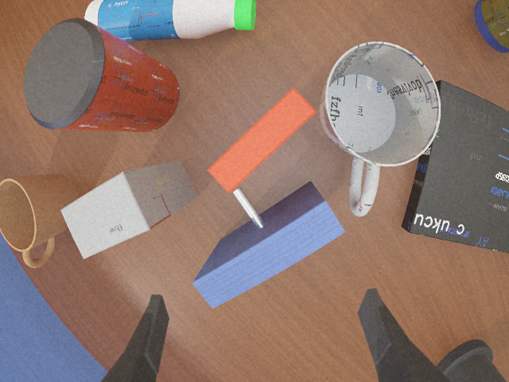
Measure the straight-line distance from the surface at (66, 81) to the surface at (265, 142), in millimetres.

Around 110 millimeters

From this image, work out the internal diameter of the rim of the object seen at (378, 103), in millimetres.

Around 77 millimeters

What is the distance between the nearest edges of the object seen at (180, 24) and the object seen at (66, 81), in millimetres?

Around 16 millimeters

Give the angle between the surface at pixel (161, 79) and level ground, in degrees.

Around 90 degrees

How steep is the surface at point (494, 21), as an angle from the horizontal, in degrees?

Around 90 degrees

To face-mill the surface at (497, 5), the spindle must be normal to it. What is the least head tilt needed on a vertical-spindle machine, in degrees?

Around 90 degrees

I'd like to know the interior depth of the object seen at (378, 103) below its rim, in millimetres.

Around 67 millimeters

